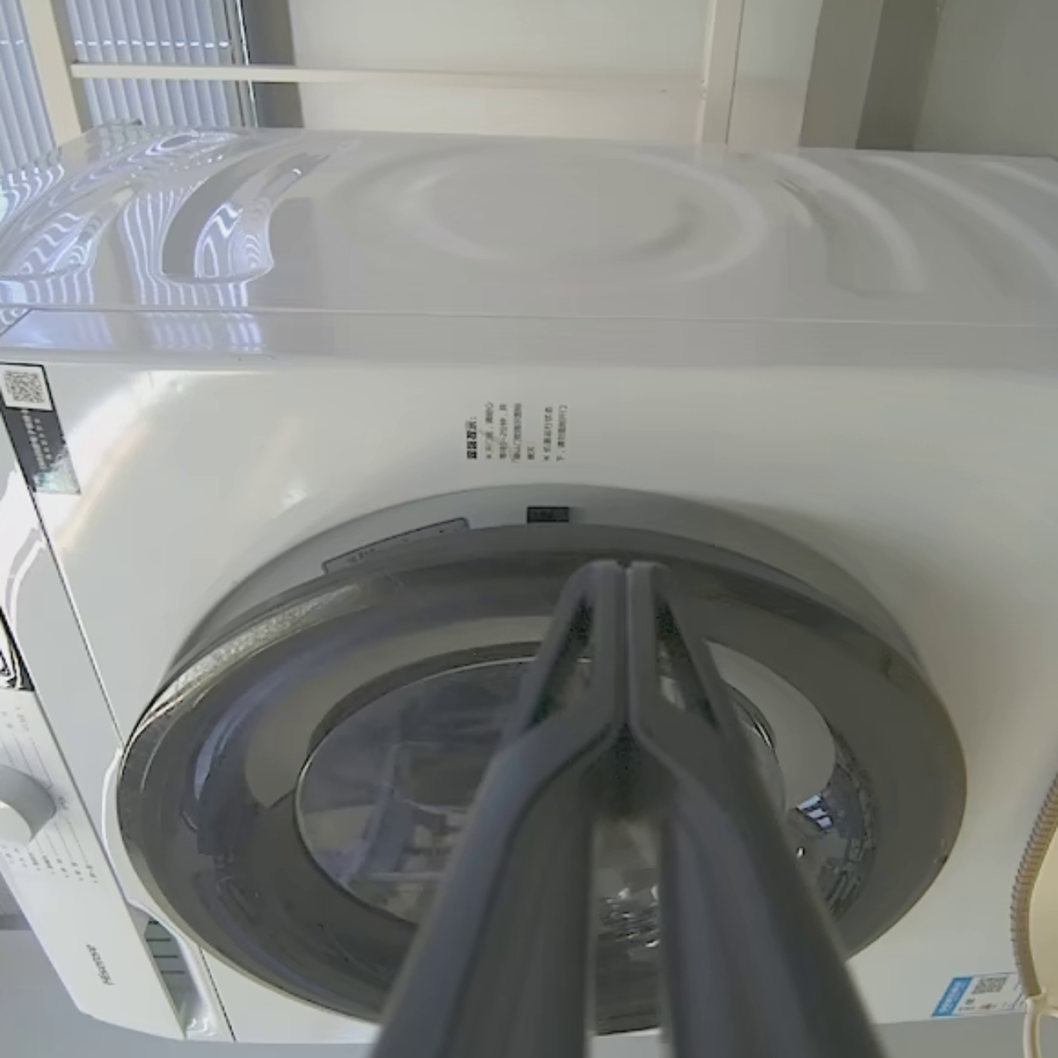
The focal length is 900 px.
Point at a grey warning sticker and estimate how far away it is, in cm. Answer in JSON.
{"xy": [19, 378], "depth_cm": 36.9}
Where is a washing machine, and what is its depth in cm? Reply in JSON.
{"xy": [228, 414], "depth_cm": 37.8}
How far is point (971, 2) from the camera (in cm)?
85.2
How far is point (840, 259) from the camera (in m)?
0.494
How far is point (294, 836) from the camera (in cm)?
51.0
